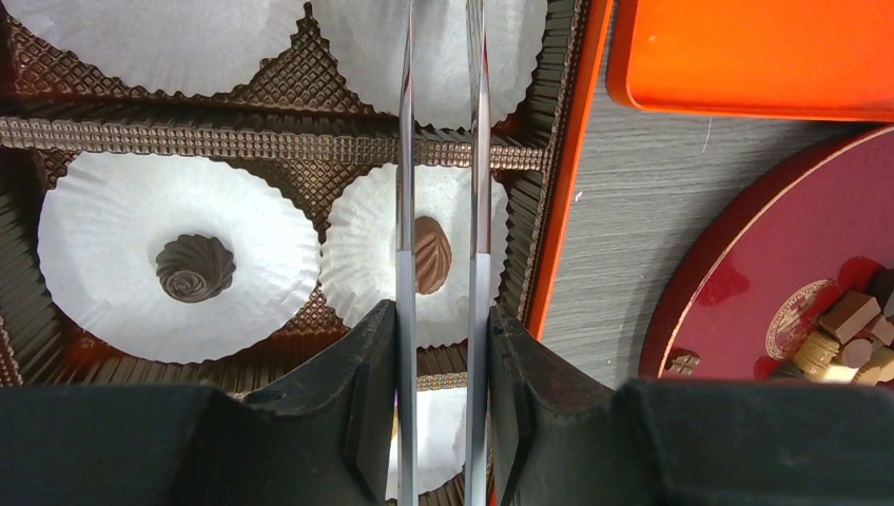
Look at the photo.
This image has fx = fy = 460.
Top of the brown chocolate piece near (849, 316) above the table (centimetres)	3
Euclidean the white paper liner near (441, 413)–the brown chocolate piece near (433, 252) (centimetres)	11
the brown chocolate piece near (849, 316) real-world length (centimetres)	4
